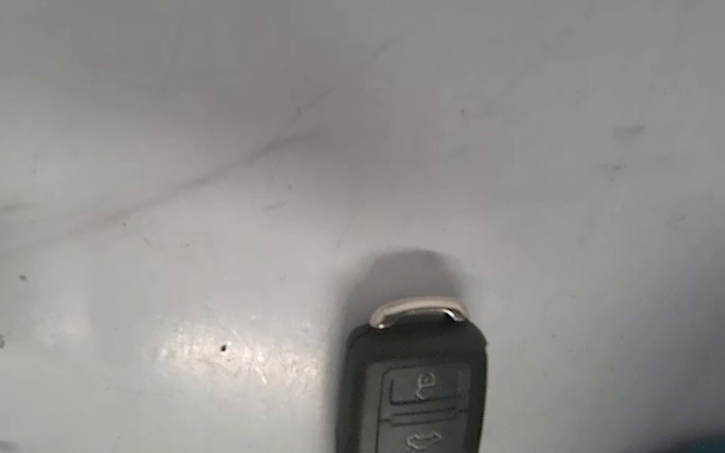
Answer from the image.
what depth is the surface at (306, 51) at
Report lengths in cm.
Maybe 10.2 centimeters.
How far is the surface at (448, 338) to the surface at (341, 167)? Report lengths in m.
I get 0.043 meters.
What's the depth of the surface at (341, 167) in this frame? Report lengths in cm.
About 11.2 centimeters.
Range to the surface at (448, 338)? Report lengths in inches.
The camera is 4.8 inches from the surface at (448, 338).
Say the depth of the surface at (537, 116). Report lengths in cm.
Roughly 12.1 centimeters.
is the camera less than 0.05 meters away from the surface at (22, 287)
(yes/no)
no
